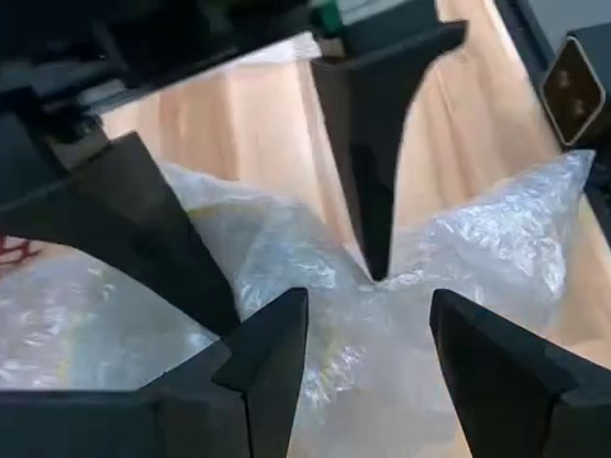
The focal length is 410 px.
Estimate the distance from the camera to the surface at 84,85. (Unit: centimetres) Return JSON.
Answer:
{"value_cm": 9.2}
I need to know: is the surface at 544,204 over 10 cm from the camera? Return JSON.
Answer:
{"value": true}
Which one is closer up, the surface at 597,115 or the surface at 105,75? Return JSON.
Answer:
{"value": "surface at 105,75"}
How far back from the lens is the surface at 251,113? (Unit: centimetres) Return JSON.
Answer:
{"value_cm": 27.7}
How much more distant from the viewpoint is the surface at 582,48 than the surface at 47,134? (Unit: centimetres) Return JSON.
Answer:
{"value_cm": 9.5}
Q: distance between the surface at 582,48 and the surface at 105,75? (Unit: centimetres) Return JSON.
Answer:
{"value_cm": 20.5}
